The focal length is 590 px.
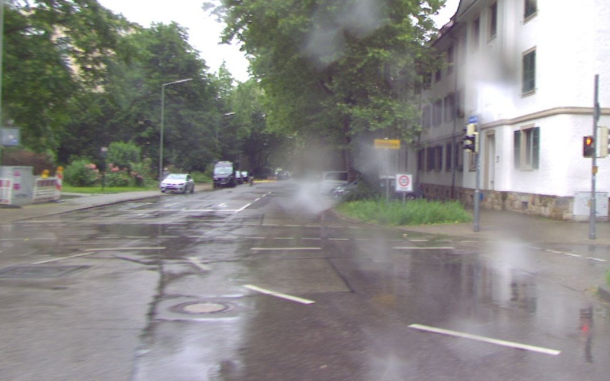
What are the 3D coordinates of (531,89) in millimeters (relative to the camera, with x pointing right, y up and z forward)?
(8988, 3864, 22253)

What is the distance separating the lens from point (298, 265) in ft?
31.9

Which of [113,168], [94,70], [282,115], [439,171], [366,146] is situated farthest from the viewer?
[113,168]

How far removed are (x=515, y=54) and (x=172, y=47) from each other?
48.8m

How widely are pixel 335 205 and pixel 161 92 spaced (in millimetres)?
42807

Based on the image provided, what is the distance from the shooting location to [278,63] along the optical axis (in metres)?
35.8

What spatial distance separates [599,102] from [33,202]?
75.2ft

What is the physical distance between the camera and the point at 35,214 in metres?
21.6

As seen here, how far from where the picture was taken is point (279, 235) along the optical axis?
15.1m

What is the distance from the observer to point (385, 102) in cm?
2307

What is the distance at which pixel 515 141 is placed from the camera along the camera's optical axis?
24170 millimetres

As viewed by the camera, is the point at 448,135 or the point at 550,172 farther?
the point at 448,135

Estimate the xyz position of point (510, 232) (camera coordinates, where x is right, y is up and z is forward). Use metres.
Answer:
(6.08, -1.22, 16.78)

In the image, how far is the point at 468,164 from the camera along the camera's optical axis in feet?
99.6

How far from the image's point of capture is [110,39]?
1142 inches

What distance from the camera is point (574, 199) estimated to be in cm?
1949

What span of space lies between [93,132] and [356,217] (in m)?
46.4

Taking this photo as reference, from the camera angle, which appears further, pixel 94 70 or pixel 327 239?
pixel 94 70

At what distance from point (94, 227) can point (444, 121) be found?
2555cm

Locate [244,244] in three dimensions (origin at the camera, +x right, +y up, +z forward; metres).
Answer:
(-1.28, -1.13, 12.99)

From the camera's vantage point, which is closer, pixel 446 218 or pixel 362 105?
pixel 446 218

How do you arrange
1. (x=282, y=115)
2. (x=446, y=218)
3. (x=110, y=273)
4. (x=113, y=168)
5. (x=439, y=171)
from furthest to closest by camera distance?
(x=113, y=168)
(x=282, y=115)
(x=439, y=171)
(x=446, y=218)
(x=110, y=273)

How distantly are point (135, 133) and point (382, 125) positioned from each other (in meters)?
46.2
